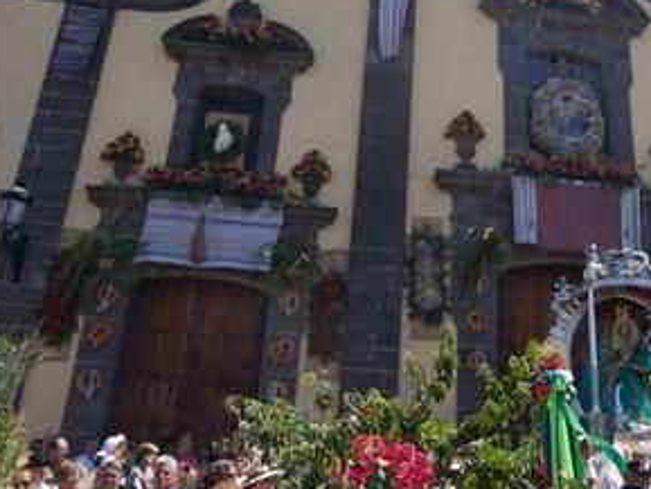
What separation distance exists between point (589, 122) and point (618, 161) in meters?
0.86

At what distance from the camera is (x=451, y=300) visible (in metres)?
13.0

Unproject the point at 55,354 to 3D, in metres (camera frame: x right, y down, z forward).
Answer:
(-3.68, 1.49, 12.45)

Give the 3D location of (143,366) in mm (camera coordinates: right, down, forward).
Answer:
(-2553, 1705, 12699)

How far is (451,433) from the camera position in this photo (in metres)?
4.89

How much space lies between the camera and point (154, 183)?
13.3 m

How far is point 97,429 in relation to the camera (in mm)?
12110

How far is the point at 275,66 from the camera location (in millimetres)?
14424

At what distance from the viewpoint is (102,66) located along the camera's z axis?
14266 millimetres

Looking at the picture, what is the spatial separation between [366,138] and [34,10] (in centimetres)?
603

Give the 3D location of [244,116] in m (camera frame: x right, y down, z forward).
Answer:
(-1.35, -2.20, 14.40)

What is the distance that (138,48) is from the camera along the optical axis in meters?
14.5

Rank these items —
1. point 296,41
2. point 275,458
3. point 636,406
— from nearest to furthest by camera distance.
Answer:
point 275,458, point 636,406, point 296,41

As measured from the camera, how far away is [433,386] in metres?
4.98

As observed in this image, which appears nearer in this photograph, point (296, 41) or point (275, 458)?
point (275, 458)

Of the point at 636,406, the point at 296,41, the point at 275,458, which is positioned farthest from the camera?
the point at 296,41

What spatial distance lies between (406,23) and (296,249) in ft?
15.7

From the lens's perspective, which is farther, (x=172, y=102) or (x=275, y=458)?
(x=172, y=102)

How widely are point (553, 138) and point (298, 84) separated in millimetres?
4506

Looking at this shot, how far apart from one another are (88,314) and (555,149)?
786 centimetres

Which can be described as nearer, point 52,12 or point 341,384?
point 341,384

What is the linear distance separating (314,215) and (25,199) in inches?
160

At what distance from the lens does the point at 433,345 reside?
12.7m
